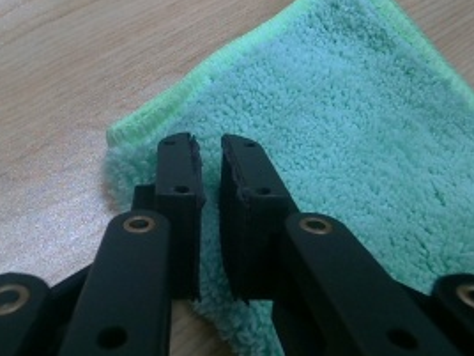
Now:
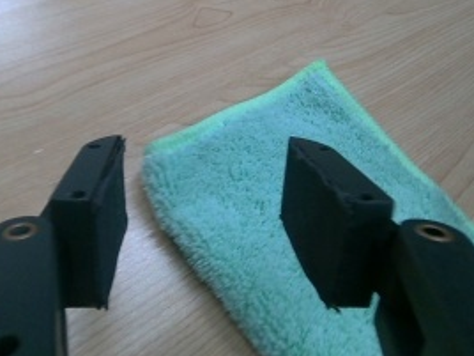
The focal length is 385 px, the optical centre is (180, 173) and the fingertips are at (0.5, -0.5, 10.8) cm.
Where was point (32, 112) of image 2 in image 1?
out of view
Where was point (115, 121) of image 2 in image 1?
[90, 74]
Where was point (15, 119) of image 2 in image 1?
out of view
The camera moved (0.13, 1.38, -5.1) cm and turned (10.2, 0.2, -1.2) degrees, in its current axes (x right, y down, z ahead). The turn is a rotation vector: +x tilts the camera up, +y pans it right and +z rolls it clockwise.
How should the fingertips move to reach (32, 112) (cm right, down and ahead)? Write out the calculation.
Same point in image 1: out of view, so can't triangulate
Depth ≈ 16.9 cm
Right of the camera = (x - centre x) · depth / focal length = (32 - 180) · 16.9 / 385 = -6.5 cm
Down from the camera = (y - centre y) · depth / focal length = (112 - 173) · 16.9 / 385 = -2.7 cm
Offset = (right, down, depth) - fingertips = (-6.5, -2.7, 16.9) - (0.5, -0.5, 10.8) = (-7.0, -2.2, 6.1) cm
Would the fingertips close on that exact spot? no
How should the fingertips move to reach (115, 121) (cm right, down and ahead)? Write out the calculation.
Same point in image 1: (90, 74)
Lens distortion: small
Corrected for the turn = (90, 74) rotated by (-10.2, -0.2, 1.2) degrees = (93, 143)
Parallax in x = 93 - 115 = -22 px
Pixels from centre = 93 - 180 = -87 px
Depth = (focal length · move right - pixels from centre · move ahead) / parallax = (385 · 0.13 - (-87) · (-5.1)) / (-22) = (50.05 - 443.7) / (-22) = -393.65 / (-22) = 17.9 cm
Right of the camera = (x - centre x) · depth / focal length = (115 - 180) · 17.9 / 385 = -3.0 cm
Down from the camera = (y - centre y) · depth / focal length = (121 - 173) · 17.9 / 385 = -2.4 cm
Offset = (right, down, depth) - fingertips = (-3.0, -2.4, 17.9) - (0.5, -0.5, 10.8) = (-3.5, -1.9, 7.1) cm
Would the fingertips close on that exact spot? no
